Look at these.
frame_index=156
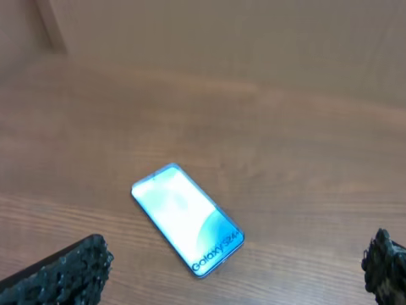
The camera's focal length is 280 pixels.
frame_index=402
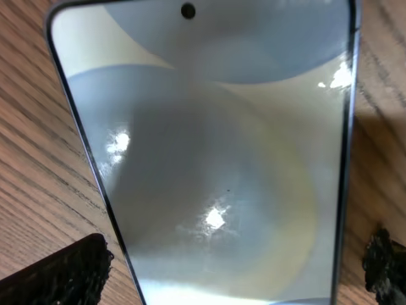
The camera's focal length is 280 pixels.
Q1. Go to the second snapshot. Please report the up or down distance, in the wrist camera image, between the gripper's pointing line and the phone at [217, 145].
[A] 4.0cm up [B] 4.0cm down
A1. [A]

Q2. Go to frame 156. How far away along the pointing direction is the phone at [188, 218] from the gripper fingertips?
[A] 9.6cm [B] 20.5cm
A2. [B]

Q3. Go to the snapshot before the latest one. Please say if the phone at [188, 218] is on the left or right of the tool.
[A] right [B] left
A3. [B]

